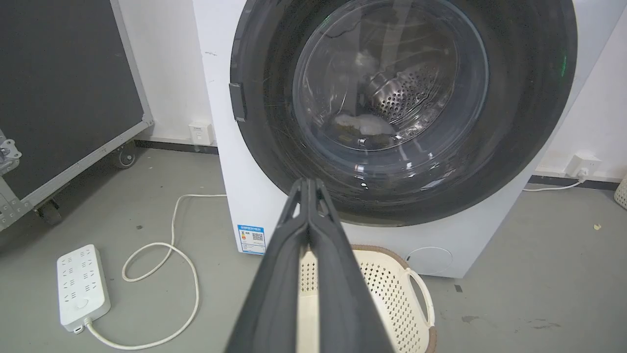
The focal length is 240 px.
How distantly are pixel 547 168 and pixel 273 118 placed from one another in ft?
4.075

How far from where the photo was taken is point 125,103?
3.097 ft

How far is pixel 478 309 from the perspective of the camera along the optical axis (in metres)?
0.582

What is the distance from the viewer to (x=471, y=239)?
1.753ft

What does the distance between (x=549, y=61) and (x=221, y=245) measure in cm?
80.9

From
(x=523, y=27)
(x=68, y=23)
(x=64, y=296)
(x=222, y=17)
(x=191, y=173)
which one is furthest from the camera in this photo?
(x=191, y=173)

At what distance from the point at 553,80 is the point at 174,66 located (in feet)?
3.755

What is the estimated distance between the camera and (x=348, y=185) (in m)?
0.459

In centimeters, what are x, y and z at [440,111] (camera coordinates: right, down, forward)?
(22.5, -10.5, 41.6)

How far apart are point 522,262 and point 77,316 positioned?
46.45 inches

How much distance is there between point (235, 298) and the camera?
0.589 metres

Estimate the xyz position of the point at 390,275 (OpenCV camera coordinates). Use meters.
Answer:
(0.178, 0.237, 0.543)

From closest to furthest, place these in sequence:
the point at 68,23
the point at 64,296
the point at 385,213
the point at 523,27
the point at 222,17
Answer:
the point at 523,27 < the point at 222,17 < the point at 385,213 < the point at 64,296 < the point at 68,23

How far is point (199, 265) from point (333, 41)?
25.60 inches

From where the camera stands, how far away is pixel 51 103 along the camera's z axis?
66.6 cm

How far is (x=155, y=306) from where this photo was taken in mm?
568

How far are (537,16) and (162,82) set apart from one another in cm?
118.4

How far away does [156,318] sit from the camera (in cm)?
54.4

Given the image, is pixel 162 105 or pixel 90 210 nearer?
pixel 90 210

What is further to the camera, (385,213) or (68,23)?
(68,23)

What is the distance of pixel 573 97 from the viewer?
349 millimetres

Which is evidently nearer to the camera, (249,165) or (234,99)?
(234,99)

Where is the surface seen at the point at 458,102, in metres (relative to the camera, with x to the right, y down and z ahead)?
(0.249, -0.116, 0.400)
